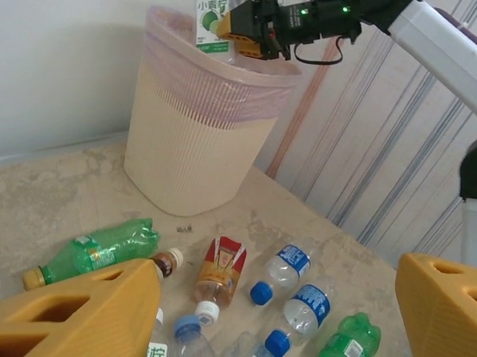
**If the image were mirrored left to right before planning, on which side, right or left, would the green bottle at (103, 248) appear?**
right

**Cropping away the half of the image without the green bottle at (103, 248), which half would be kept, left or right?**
left

